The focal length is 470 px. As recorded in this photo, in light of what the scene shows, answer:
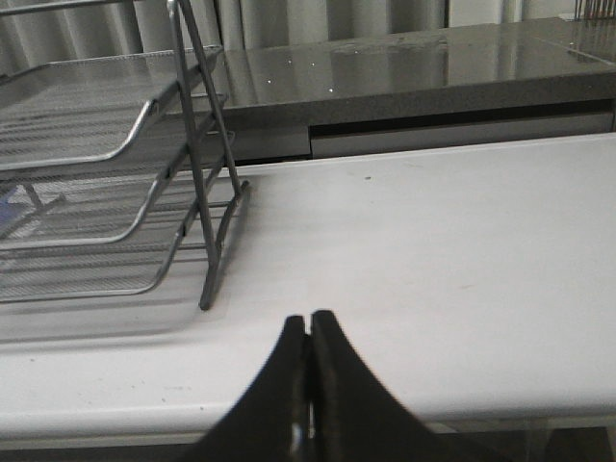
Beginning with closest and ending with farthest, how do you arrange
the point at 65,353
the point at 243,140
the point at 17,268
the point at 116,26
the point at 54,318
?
the point at 65,353
the point at 54,318
the point at 17,268
the point at 243,140
the point at 116,26

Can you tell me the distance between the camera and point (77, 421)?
34.8 centimetres

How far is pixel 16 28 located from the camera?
1223 millimetres

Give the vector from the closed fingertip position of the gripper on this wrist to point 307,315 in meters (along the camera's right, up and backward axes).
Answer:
(-0.001, -0.053, -0.304)

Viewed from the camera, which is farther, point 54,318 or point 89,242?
point 54,318

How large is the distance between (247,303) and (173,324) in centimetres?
6.8

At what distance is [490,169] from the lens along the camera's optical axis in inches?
25.17

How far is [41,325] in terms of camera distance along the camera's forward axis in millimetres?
442

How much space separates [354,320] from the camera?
1.335 feet

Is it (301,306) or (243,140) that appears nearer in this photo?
(301,306)

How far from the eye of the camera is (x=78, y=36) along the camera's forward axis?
1.22 meters

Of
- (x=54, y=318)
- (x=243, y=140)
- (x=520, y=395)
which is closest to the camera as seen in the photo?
(x=520, y=395)

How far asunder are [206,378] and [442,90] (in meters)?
0.51

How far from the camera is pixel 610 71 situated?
0.66 m

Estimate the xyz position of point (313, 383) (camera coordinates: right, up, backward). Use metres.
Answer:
(0.002, -0.030, -0.086)

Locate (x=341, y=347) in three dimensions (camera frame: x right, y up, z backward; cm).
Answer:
(0.7, -2.5, -9.3)

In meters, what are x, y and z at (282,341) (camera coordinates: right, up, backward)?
(-0.004, -0.024, -0.095)

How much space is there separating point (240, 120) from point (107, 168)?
14.42 inches

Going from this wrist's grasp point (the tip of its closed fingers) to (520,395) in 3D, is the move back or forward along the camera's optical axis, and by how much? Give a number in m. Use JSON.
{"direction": "forward", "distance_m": 0.208}

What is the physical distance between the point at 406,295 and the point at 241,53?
88.6 centimetres

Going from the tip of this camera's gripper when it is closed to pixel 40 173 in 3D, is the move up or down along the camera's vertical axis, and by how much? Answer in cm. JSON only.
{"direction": "up", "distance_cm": 6.8}

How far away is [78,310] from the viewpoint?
457 mm

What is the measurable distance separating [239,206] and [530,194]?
360 mm

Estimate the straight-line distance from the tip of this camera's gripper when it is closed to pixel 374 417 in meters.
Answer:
0.05

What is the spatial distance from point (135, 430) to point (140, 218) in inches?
6.12

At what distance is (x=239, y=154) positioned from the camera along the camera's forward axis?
2.420 feet
